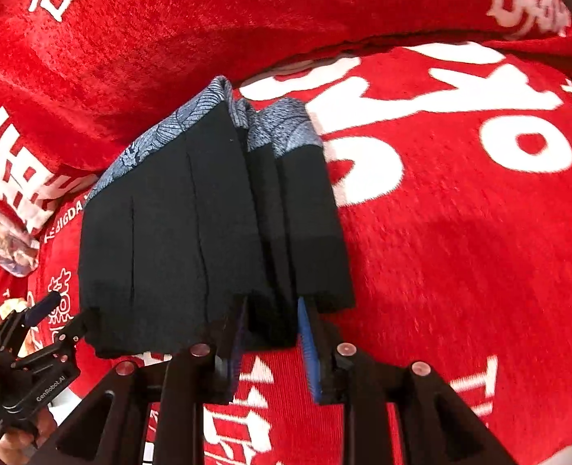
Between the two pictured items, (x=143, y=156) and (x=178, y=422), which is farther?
(x=143, y=156)

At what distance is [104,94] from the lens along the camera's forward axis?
201 millimetres

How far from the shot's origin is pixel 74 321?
0.492ft

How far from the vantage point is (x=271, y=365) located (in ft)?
0.581

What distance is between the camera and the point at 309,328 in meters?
0.090

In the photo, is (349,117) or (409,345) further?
(349,117)

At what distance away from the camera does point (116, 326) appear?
6.69 inches

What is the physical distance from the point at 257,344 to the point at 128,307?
0.388 ft

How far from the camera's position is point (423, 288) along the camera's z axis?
0.148 meters

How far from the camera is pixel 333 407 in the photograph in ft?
0.501

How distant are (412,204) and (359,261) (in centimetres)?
5.7

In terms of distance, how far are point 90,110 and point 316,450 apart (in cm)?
43.2

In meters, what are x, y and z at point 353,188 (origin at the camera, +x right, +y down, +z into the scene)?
(0.051, -0.033, 0.182)

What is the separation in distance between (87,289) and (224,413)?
0.185 meters

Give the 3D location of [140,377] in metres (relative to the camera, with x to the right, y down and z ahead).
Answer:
(-0.047, 0.047, 0.062)

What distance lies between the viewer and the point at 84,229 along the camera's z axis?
22.2 cm

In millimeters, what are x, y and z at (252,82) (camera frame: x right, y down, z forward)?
(-36, -173, 251)

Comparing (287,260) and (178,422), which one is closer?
(178,422)

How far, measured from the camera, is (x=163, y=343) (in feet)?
0.483

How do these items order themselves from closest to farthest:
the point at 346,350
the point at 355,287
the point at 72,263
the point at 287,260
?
1. the point at 346,350
2. the point at 287,260
3. the point at 355,287
4. the point at 72,263

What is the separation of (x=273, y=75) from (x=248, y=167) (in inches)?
6.26

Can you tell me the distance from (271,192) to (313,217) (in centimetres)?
3.1

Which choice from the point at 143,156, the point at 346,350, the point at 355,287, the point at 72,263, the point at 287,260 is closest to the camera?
the point at 346,350
